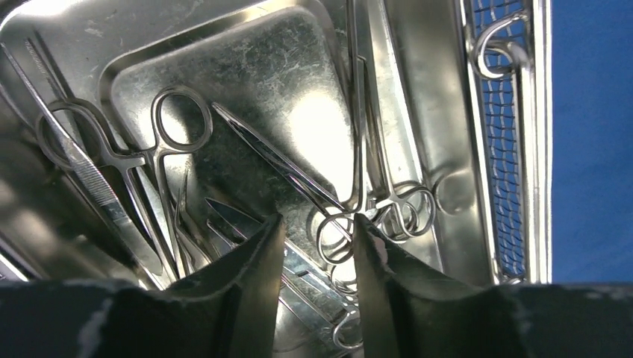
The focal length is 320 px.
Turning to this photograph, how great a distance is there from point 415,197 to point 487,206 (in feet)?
0.133

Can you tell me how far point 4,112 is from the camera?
0.103 meters

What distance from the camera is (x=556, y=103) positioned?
0.189 metres

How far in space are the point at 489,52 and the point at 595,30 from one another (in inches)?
5.25

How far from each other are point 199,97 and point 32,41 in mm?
51

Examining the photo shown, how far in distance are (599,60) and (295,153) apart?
0.188 m

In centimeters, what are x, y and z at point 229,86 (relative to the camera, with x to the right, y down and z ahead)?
(-3.5, -3.6, 12.3)

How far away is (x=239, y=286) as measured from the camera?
7.1 centimetres

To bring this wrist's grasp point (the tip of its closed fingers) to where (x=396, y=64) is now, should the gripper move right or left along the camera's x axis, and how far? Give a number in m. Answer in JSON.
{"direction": "right", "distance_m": 0.035}

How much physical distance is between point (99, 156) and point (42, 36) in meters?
0.041

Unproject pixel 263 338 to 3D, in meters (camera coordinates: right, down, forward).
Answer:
(-0.017, 0.046, 0.093)

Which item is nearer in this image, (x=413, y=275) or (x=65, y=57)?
(x=413, y=275)

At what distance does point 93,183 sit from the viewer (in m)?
0.118

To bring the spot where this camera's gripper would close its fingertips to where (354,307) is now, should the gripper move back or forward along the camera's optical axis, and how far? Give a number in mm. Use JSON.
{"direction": "forward", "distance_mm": 38}

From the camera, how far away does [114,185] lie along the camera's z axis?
121mm

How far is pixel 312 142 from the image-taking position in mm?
142

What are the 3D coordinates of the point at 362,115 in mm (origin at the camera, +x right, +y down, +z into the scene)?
(18, -29, 146)

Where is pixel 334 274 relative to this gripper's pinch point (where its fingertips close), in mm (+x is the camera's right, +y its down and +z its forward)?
(9, 32, 25)

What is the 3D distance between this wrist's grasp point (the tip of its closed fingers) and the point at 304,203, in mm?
10

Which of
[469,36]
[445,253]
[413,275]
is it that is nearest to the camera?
[413,275]

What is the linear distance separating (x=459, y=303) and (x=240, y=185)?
4.40 inches

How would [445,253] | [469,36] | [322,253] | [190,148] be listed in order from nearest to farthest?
[469,36] → [190,148] → [322,253] → [445,253]

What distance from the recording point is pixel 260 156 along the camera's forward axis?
0.449ft

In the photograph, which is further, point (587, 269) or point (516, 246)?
point (587, 269)

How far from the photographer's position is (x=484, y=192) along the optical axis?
0.135m

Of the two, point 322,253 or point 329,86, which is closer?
point 329,86

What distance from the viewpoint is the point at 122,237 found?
0.129m
